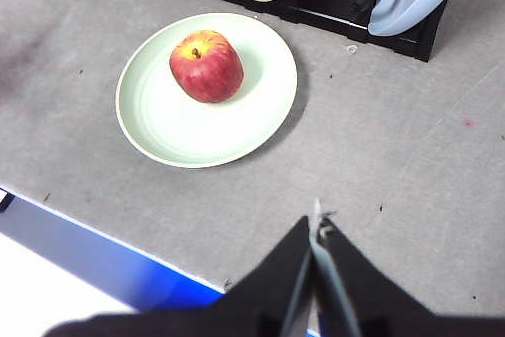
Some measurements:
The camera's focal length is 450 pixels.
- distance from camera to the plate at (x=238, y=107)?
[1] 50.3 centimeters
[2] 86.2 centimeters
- [1]
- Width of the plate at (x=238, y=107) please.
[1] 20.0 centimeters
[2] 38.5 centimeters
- [1]
